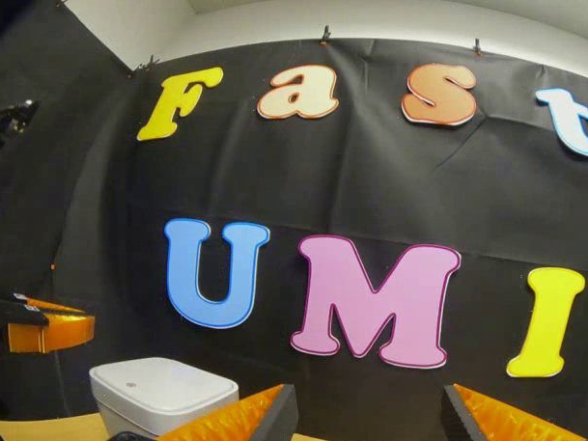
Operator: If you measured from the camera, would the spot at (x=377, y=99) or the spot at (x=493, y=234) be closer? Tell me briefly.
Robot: Pretty sure it's the spot at (x=493, y=234).
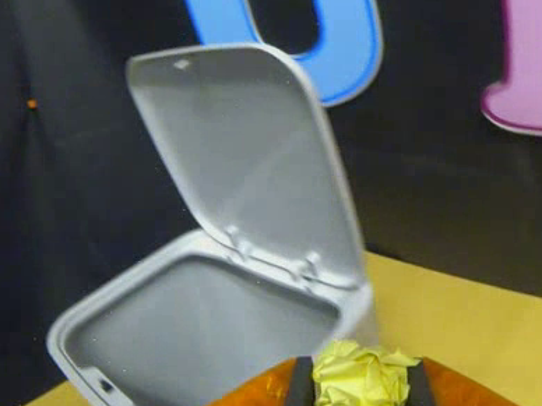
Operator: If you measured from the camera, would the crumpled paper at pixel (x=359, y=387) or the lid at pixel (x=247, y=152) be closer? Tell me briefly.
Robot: Pretty sure it's the crumpled paper.
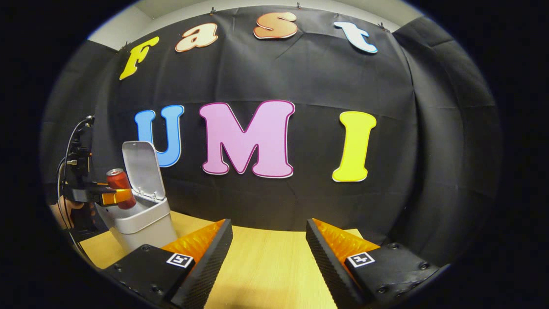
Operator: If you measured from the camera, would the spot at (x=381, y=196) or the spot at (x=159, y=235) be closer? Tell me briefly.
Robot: Pretty sure it's the spot at (x=159, y=235).
